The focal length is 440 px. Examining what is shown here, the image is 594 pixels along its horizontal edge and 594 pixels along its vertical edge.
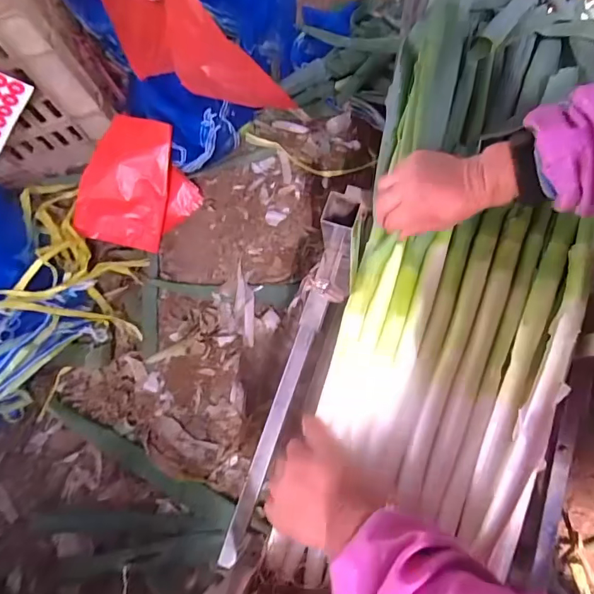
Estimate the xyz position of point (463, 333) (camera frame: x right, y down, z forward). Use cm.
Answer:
(19.7, 4.2, 50.3)

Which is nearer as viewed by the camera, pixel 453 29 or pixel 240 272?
pixel 453 29

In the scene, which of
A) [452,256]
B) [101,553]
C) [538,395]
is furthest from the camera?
[101,553]

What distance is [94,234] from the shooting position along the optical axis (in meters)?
0.774

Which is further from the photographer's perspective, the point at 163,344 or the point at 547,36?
the point at 163,344

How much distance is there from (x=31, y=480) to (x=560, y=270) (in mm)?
792

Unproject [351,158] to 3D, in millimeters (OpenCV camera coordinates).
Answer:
(104, -261, 801)

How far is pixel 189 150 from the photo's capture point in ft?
2.533

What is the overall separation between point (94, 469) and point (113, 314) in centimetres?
23.9

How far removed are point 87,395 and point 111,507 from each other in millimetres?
172

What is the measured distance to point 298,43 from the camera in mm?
878

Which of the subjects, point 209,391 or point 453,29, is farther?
point 209,391

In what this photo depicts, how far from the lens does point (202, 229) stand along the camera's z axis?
811mm

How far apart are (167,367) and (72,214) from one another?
30.3 centimetres

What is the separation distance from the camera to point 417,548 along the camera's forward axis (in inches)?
13.91

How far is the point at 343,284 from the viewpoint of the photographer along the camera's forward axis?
0.539m

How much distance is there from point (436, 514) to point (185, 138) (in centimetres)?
67.1

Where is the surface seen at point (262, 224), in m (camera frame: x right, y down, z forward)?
(-0.060, -0.132, 0.795)

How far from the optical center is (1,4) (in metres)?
0.583

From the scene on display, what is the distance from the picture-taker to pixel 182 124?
74.7 cm

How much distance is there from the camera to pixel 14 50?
0.646m

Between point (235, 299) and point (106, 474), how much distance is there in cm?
32.3

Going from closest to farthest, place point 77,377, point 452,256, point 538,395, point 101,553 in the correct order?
point 538,395, point 452,256, point 101,553, point 77,377
